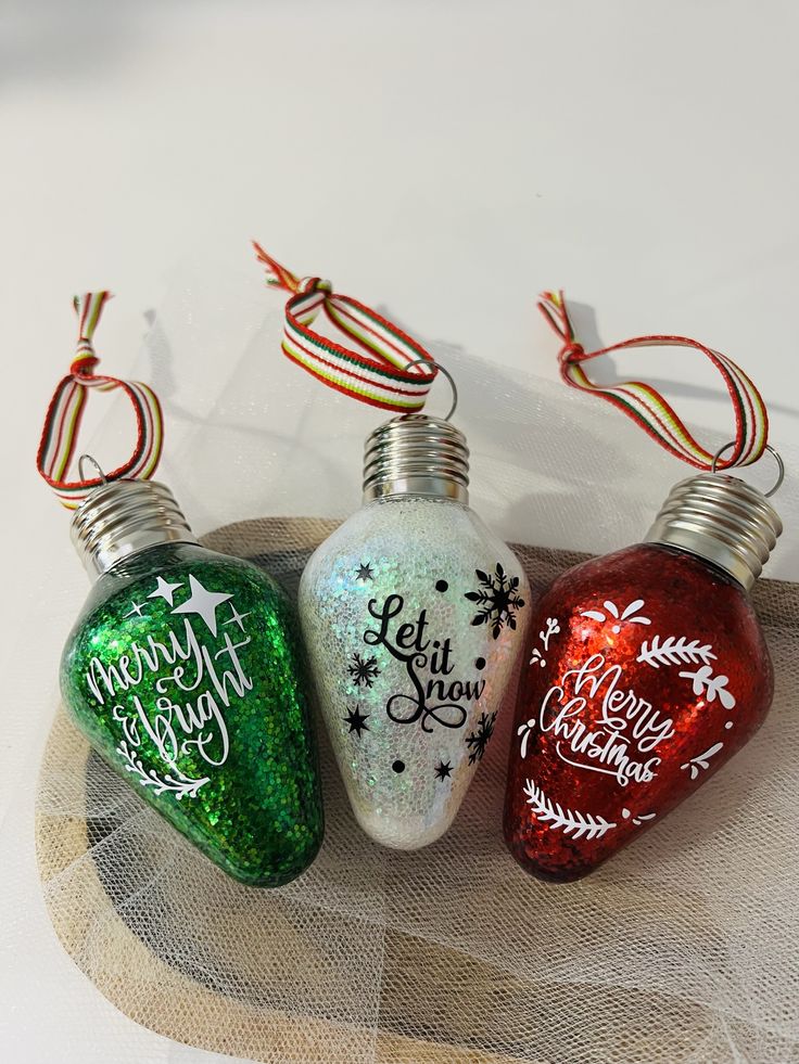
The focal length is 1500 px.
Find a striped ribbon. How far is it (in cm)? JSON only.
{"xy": [656, 402], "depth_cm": 43.2}
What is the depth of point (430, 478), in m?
0.40
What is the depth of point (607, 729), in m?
0.38
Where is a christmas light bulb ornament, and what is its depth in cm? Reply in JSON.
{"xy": [403, 582], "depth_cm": 37.9}
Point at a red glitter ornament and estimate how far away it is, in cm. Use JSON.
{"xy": [638, 679], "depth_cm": 37.9}
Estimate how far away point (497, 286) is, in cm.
51.7
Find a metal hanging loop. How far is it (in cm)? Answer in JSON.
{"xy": [770, 451], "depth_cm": 43.7}
